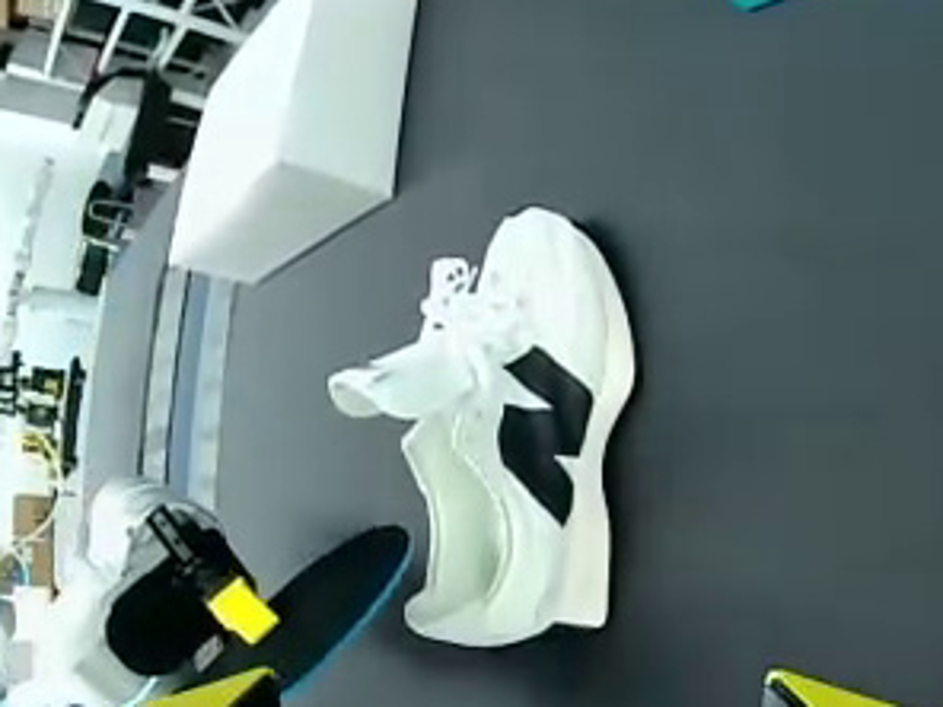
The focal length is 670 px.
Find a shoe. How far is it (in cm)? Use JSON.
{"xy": [511, 386], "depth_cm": 39.5}
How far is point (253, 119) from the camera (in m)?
0.638
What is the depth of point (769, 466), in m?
0.353
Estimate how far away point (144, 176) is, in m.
3.009
